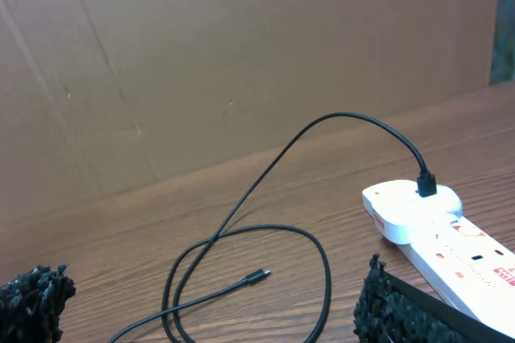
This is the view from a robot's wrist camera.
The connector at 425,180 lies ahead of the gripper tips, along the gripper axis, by 17.7 cm.
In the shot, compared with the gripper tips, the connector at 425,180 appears higher.
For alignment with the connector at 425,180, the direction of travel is right.
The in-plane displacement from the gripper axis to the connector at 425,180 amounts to 18.9 cm right and 5.2 cm down.
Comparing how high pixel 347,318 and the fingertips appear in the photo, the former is lower.
